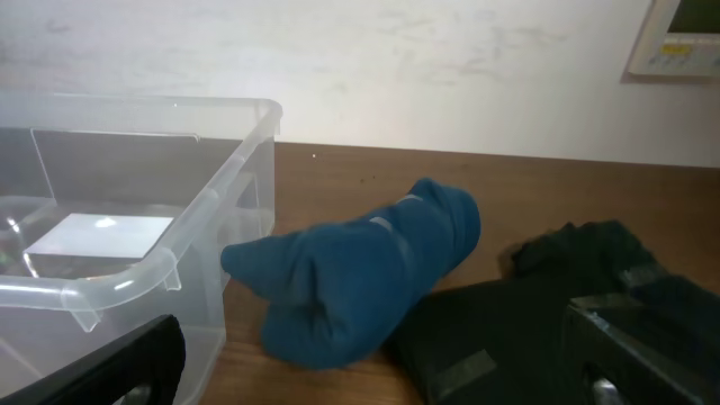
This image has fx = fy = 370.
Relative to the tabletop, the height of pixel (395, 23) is 19 cm.
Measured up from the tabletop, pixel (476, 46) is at 17 cm.
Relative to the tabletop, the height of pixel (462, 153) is 0 cm.
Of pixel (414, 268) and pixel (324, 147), pixel (324, 147) is lower.
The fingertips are 17 cm off the tabletop.
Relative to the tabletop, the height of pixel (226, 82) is 10 cm.
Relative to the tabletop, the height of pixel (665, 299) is 6 cm.
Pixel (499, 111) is 7 cm above the tabletop.
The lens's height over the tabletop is 25 cm.
